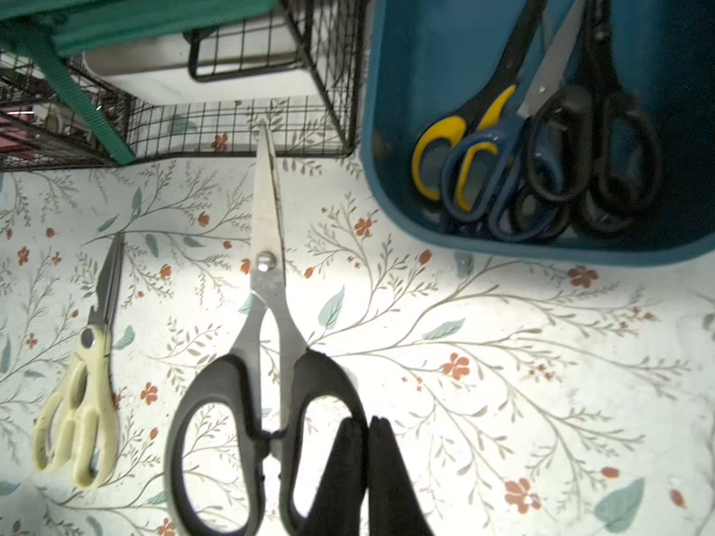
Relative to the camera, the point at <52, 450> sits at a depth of 26 cm.
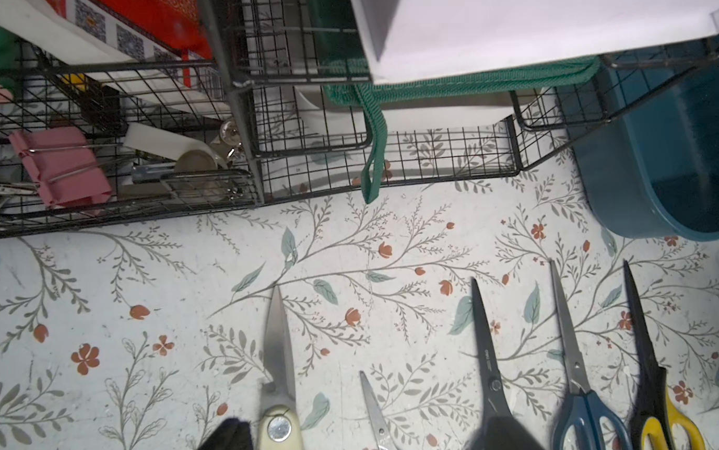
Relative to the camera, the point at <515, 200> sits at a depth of 30 cm.
